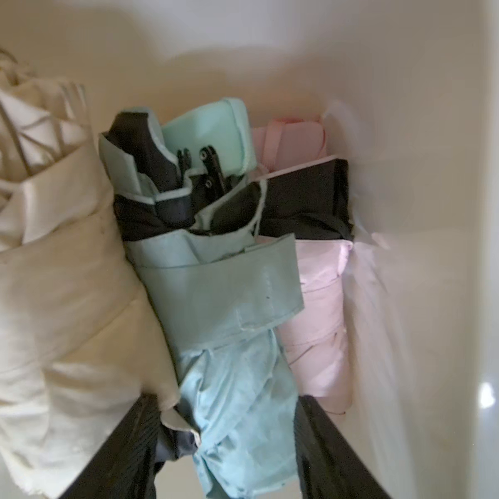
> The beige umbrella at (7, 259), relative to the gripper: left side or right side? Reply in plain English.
Relative to my fingers, the beige umbrella at (7, 259) is on my left.
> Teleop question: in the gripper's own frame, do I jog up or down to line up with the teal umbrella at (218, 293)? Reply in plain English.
In the gripper frame, pointing straight at the teal umbrella at (218, 293) requires the gripper to move up.
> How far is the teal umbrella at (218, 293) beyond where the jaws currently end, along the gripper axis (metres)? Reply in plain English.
The remaining forward travel before the fingers are even with the teal umbrella at (218, 293) is 0.022 m.
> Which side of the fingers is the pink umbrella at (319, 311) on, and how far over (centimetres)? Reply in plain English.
The lateral offset of the pink umbrella at (319, 311) from the gripper fingertips is 5.2 cm to the right.
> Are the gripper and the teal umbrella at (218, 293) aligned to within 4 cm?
Yes
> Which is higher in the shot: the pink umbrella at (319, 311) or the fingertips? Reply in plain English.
In the shot, the pink umbrella at (319, 311) appears higher than the fingertips.
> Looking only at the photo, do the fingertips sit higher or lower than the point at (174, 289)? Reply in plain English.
In the photo, the fingertips appear lower than the point at (174, 289).
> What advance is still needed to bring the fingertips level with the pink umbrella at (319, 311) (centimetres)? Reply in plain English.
For the fingertips to be even with the pink umbrella at (319, 311), the arm must advance 5.8 cm.
